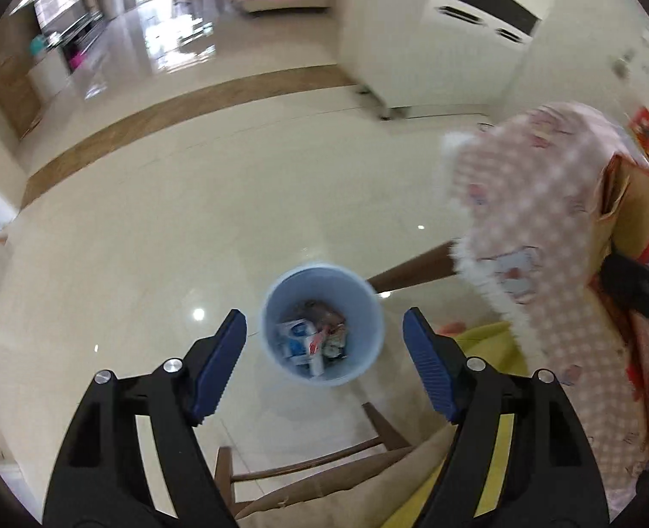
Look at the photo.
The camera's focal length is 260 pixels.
Prompt: Let me know whether the wooden chair @ (306, 463) is farther from the camera than 40 cm. Reply YES or NO.
Response: YES

Prompt: depth of the light blue trash bin @ (368, 323)
A rough figure will do.
Response: 56 cm

Prompt: Depth of the pink checked cloth @ (537, 220) from the viewer? A rough figure will do.
Response: 20 cm

Prompt: Nearer to camera: the point at (258, 258), or the point at (333, 301)?
Response: the point at (333, 301)

Prompt: Measured from the camera, is the point at (499, 294) farther than the point at (196, 401)? Reply YES or NO.
Response: YES

